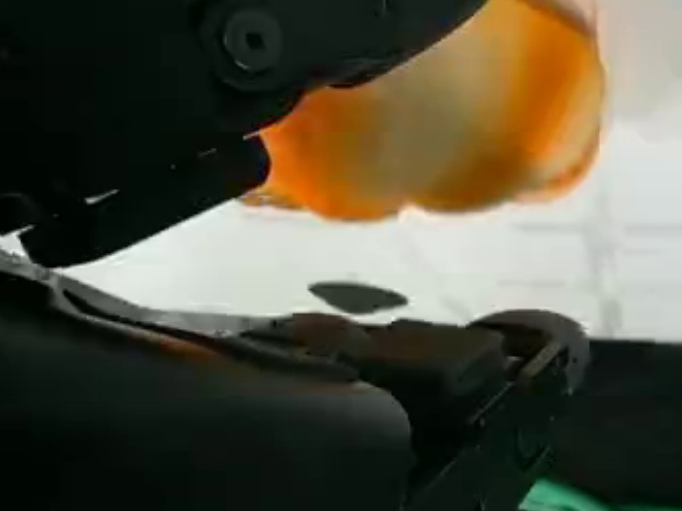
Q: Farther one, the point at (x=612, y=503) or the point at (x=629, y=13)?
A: the point at (x=612, y=503)
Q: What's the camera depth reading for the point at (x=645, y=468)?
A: ~788 mm
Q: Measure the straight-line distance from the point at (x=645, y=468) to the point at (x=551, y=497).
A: ~108 mm
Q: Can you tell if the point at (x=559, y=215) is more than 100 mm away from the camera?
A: yep
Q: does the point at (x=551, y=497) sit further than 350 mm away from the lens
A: yep
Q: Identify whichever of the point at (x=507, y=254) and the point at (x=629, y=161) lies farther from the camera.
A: the point at (x=507, y=254)
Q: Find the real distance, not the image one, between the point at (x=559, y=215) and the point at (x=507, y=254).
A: ~59 mm
